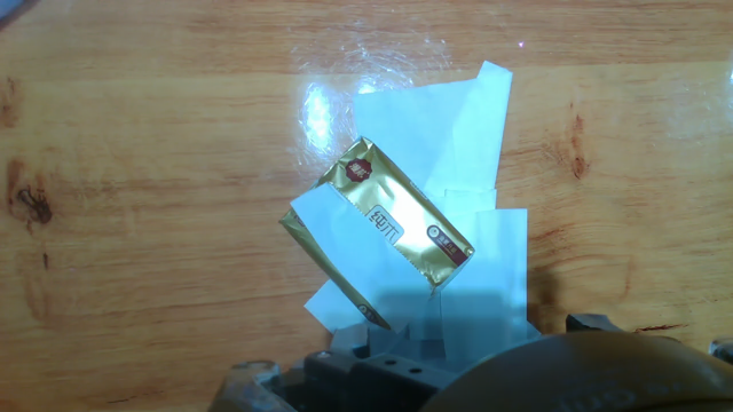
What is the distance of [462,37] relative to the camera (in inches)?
16.55

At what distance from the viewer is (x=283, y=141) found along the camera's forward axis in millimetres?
424

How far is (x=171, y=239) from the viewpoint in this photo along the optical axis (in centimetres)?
42.7

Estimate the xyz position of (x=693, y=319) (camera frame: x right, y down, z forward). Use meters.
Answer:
(0.261, 0.090, 0.426)

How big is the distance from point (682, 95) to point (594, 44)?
3.22 inches

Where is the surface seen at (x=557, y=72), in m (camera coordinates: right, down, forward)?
(0.148, -0.111, 0.421)

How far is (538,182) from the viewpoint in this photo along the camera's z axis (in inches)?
16.67

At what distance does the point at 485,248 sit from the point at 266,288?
181 mm

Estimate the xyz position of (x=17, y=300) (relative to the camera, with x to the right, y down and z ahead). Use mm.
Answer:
(-295, 75, 430)

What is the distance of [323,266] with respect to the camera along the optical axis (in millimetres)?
381

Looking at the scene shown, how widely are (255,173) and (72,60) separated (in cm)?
17.5

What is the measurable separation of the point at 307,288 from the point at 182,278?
0.338ft

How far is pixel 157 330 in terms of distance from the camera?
0.430 metres

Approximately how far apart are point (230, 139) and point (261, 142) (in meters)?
0.025

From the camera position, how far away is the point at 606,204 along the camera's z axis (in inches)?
16.68

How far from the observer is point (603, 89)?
42.1cm

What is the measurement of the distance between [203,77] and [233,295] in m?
0.180

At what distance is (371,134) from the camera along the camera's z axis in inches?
16.58
